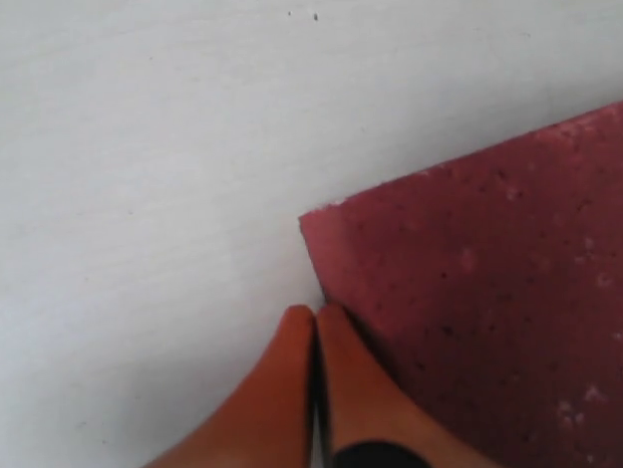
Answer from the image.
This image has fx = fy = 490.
- Of the surface at x=290, y=198 and the surface at x=552, y=138, is the latter farther from the camera?
1) Yes 2) No
- 2)
- How far away from the viewer does the surface at x=346, y=107 sit?
1) 10cm 2) 15cm
- 2)
- how far away is the surface at x=185, y=104 from the camera in this shot
1) 14cm 2) 23cm
- 1)
